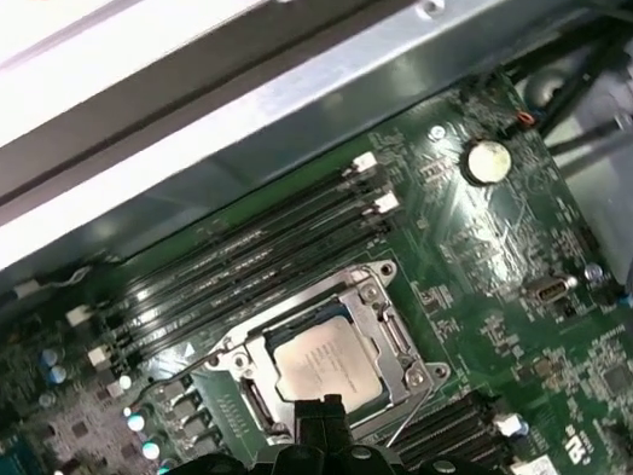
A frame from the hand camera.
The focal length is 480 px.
| more remote of pixel (498, 326) and pixel (218, 191) | pixel (498, 326) |
| pixel (512, 423) range from camera | 21.7 cm |
| camera depth of pixel (427, 229) | 23.3 cm |
| d(pixel (292, 348), pixel (437, 86)) | 14.0 cm |
